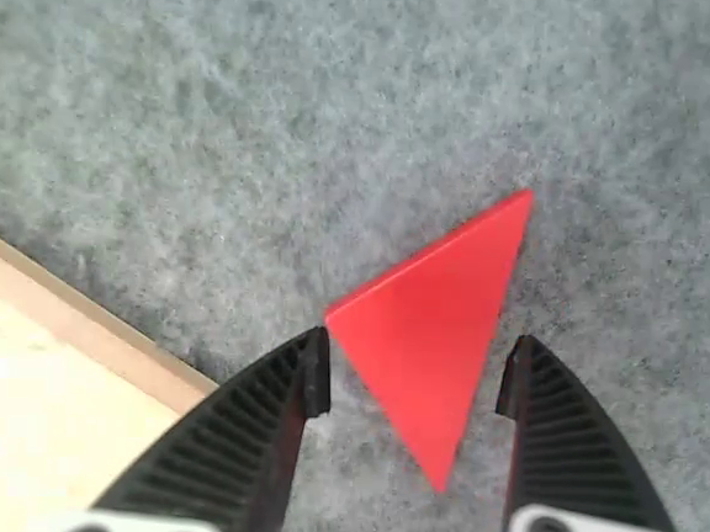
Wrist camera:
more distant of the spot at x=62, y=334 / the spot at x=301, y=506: spot at x=301, y=506
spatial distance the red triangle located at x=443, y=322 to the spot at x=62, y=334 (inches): 4
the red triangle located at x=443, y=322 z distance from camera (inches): 7
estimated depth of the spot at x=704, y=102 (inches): 6
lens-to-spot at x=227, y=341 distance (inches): 7
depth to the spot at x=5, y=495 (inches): 7
